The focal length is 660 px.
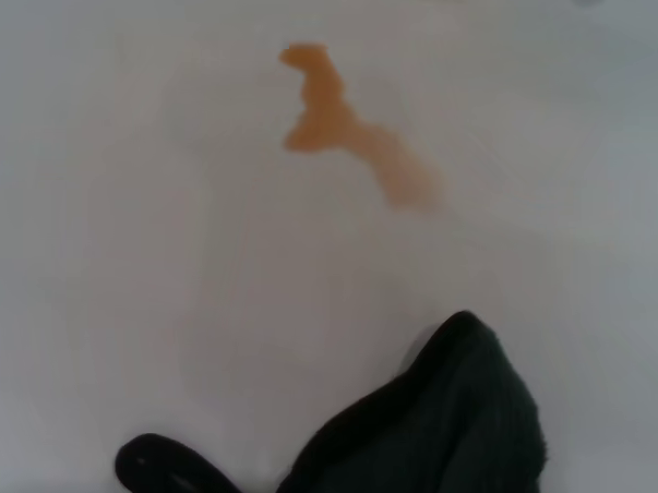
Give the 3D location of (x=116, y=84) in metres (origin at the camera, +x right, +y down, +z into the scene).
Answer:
(-0.088, -0.067, 0.276)

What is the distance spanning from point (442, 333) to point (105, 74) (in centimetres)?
17.4

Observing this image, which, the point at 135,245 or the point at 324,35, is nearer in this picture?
the point at 135,245

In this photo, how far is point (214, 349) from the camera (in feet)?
0.75

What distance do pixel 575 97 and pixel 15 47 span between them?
244 mm

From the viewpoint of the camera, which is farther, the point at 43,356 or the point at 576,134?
the point at 576,134

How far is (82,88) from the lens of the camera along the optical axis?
0.27 metres

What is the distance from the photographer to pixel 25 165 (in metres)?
0.25

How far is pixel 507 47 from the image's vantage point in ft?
1.03

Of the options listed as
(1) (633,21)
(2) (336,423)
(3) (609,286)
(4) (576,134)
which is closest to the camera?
(2) (336,423)

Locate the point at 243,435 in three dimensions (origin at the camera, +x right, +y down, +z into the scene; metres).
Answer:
(-0.028, 0.061, 0.216)

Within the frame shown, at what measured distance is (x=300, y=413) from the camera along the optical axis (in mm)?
222

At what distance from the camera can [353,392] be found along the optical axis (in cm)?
22.7

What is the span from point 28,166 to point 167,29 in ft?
0.29

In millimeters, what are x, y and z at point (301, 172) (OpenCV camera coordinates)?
(-11, -30, 267)

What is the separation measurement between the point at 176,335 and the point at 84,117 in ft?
0.33

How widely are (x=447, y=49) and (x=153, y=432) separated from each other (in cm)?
21.0

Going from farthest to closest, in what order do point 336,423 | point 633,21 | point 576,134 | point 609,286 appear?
point 633,21, point 576,134, point 609,286, point 336,423

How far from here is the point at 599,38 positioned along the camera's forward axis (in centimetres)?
32.4

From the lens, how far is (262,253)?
24.8 centimetres

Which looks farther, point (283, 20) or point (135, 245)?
point (283, 20)

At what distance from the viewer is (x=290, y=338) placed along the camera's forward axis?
23.4 centimetres

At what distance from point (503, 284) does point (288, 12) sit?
15.8cm
